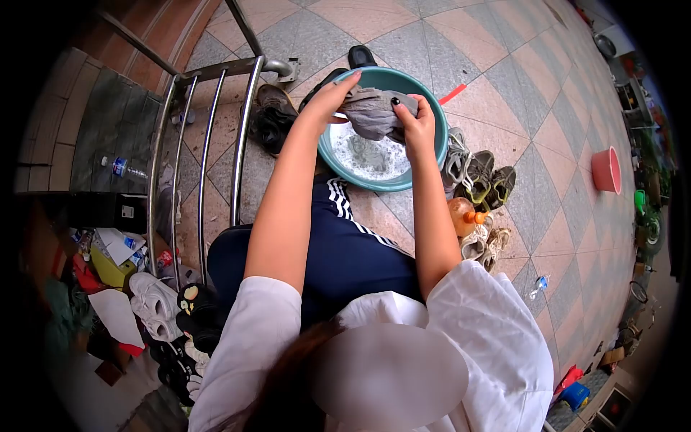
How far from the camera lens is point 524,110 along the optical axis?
81.7 centimetres

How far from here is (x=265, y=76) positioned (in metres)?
0.721

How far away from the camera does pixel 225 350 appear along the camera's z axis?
0.165 m

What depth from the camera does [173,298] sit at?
50.7 cm

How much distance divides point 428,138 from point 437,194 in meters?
0.089

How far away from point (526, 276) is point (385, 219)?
87.9 centimetres

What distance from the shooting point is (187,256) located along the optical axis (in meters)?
0.748

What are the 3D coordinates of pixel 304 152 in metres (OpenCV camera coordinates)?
(-0.055, -0.094, 0.271)

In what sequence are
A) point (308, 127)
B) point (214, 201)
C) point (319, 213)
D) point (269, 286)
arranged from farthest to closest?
point (214, 201)
point (319, 213)
point (308, 127)
point (269, 286)

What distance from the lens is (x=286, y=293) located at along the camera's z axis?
0.763 ft

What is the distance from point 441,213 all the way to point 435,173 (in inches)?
2.52

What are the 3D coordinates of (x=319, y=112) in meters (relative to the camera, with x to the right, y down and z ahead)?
(-0.039, -0.154, 0.271)

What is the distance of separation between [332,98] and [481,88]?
0.990 meters

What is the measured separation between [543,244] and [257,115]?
4.991 ft

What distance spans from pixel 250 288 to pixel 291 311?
0.051 metres

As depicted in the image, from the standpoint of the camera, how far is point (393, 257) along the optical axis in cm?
38.9

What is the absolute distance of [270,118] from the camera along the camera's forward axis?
0.651 m

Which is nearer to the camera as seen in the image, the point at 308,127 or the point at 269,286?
the point at 269,286

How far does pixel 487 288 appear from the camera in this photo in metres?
0.220

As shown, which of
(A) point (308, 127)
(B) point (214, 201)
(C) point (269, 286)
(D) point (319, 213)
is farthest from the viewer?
(B) point (214, 201)

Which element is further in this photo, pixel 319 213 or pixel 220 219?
pixel 220 219

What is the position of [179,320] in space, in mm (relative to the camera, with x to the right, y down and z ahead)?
(-520, 293, 489)
